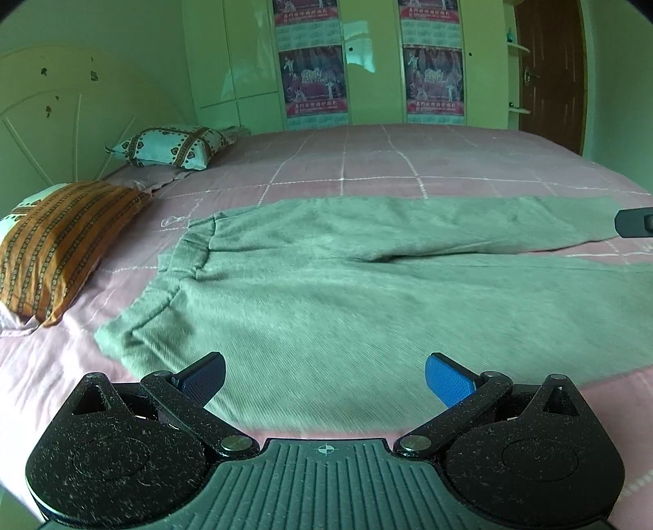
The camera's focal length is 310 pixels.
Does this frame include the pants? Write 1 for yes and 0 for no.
1
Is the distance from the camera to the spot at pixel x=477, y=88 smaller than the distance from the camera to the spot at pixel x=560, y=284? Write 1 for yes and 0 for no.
0
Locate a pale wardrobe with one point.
x=376, y=61
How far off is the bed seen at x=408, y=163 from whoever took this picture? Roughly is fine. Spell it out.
sixty-two centimetres
